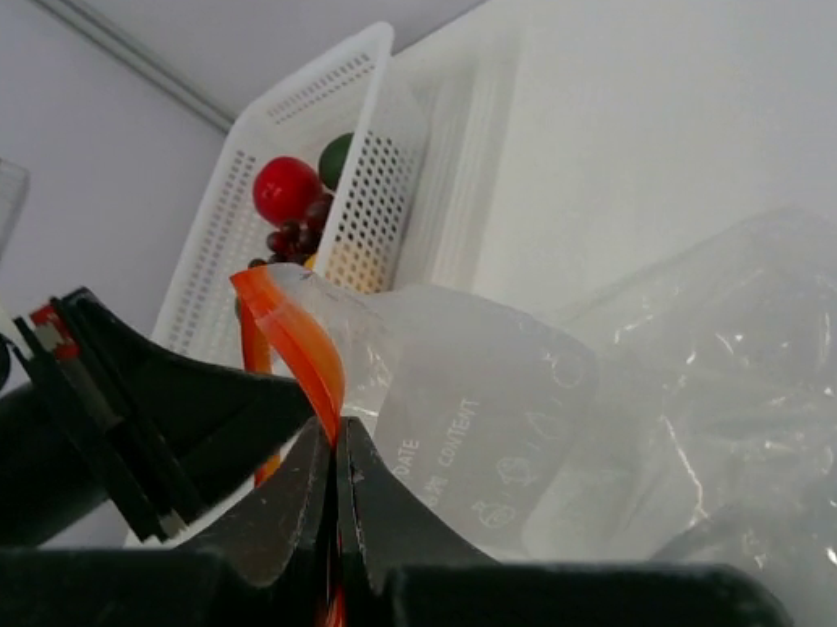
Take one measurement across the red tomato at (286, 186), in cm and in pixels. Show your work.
Physical size ≈ 7.0 cm
Endpoints: (264, 216), (305, 164)
Apparent size = √((305 - 264)² + (216 - 164)²) = 66 px
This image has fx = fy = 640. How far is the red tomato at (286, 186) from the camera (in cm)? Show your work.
Depth = focal length × physical size / apparent size = 640 × 7.0 / 66 = 67.9 cm
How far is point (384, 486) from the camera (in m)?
0.101
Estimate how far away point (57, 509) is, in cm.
22.9
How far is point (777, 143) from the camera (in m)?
0.359
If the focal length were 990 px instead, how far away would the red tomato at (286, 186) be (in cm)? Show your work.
Depth = focal length × physical size / apparent size = 990 × 7.0 / 66 = 105.0 cm
